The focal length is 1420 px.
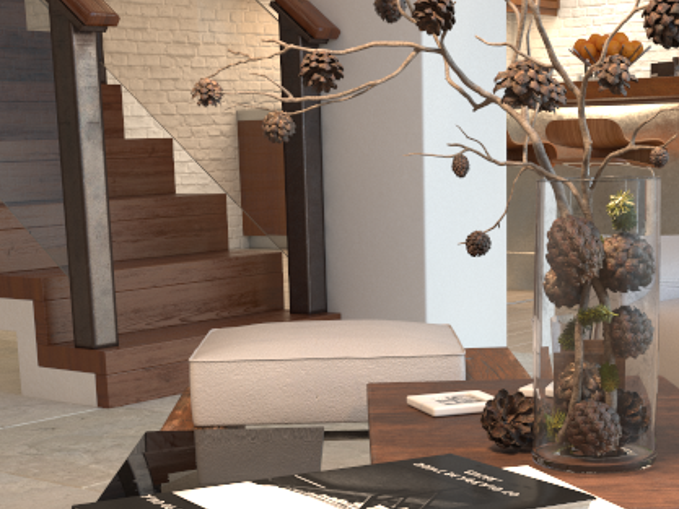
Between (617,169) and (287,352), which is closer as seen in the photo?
(287,352)

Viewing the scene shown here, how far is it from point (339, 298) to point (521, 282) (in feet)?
7.23

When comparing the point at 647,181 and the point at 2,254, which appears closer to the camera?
the point at 647,181

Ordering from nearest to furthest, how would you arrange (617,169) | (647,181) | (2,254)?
(647,181)
(2,254)
(617,169)

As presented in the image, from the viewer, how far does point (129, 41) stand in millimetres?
5133

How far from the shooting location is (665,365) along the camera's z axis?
2.41 meters

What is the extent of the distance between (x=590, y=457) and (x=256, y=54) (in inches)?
140

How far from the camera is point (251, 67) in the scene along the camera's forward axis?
15.6 ft

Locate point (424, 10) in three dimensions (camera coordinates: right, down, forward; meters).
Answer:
(0.08, -0.22, 1.37)

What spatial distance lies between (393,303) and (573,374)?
3203mm

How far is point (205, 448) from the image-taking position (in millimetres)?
1853

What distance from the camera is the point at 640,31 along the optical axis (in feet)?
38.0

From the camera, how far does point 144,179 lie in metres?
5.02

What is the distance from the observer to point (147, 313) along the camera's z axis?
4367 millimetres

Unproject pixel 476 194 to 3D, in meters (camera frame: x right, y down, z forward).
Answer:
(0.44, -0.19, 4.62)

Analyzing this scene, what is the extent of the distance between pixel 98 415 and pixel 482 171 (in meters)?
1.54

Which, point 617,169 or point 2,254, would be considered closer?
point 2,254

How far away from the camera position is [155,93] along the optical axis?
507 centimetres

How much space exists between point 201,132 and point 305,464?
3298mm

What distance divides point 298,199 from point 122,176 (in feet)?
2.25

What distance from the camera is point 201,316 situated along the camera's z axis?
454 cm

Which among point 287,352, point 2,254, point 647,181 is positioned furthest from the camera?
point 2,254

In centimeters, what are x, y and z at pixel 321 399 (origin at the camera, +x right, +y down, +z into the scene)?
(-3, 21, 206)
